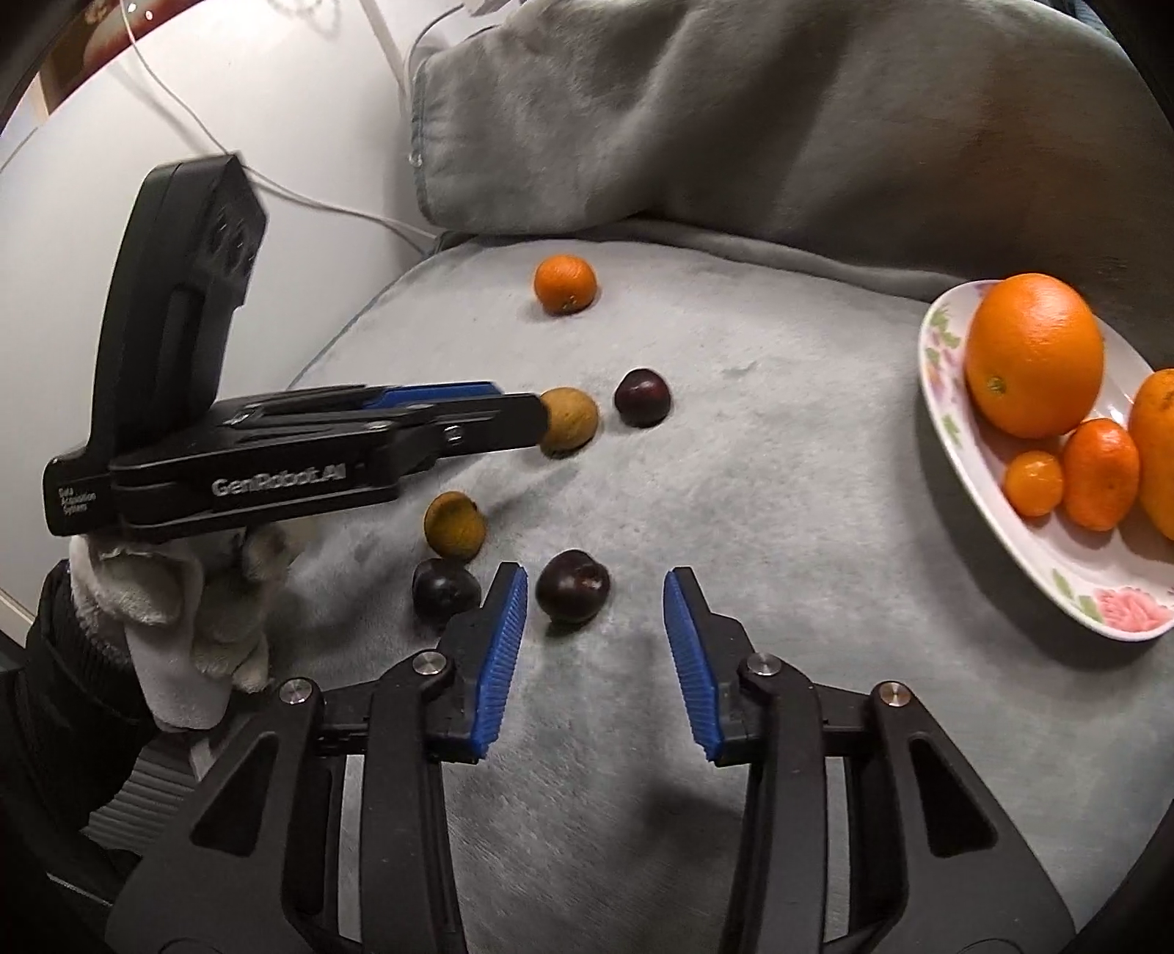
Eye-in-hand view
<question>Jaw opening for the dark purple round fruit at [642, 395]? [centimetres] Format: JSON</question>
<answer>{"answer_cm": 2}</answer>
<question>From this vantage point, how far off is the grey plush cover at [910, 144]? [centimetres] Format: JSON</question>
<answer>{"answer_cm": 13}</answer>
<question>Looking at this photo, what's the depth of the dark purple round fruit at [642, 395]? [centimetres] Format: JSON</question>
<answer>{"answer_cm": 18}</answer>
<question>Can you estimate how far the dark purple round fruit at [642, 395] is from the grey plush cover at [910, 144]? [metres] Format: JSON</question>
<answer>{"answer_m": 0.19}</answer>
